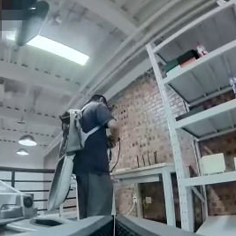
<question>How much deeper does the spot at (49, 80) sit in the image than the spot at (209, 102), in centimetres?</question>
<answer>It's 148 cm farther away.</answer>
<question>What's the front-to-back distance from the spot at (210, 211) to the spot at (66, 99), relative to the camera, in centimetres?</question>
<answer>281 cm more distance.</answer>
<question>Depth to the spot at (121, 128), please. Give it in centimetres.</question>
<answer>241 cm from the camera.</answer>
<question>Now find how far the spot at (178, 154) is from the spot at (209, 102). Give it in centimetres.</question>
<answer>They're about 90 cm apart.</answer>
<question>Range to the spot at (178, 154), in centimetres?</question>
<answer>Its depth is about 87 cm.</answer>
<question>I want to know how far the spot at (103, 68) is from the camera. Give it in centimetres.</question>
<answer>Close to 262 cm.</answer>
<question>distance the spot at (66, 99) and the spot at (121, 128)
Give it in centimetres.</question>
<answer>Around 216 cm.</answer>
